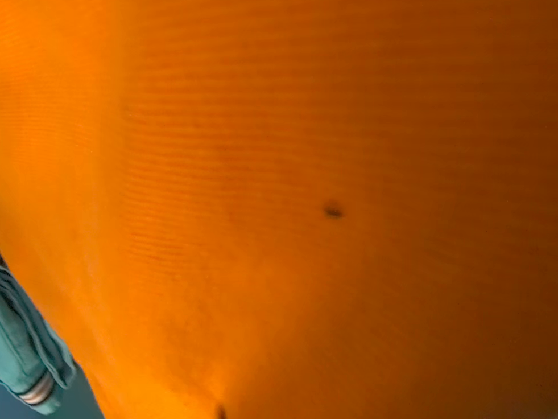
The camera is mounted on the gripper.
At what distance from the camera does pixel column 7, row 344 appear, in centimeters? About 23.3 cm
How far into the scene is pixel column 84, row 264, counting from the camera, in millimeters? About 101 mm
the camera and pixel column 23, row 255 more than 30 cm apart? No
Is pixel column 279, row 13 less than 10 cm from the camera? Yes
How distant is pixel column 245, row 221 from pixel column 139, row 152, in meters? About 0.024 m
